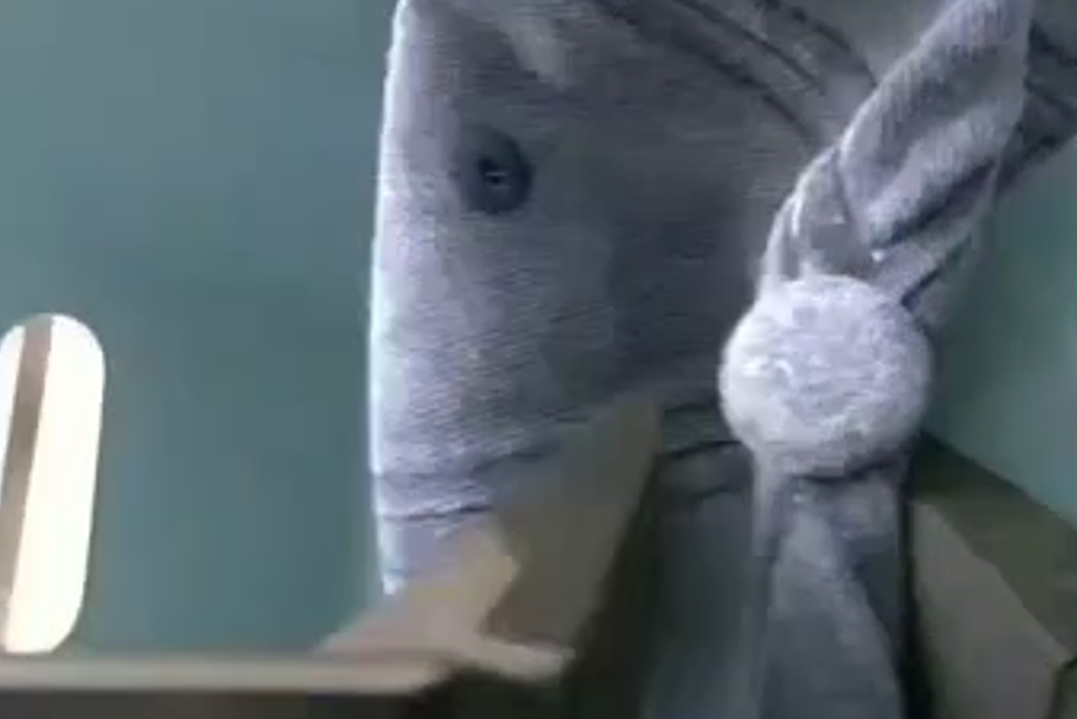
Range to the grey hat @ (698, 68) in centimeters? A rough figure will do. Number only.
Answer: 10
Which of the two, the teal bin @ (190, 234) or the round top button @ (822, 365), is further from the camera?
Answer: teal bin
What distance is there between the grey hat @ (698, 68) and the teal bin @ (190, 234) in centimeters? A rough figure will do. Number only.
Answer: 14
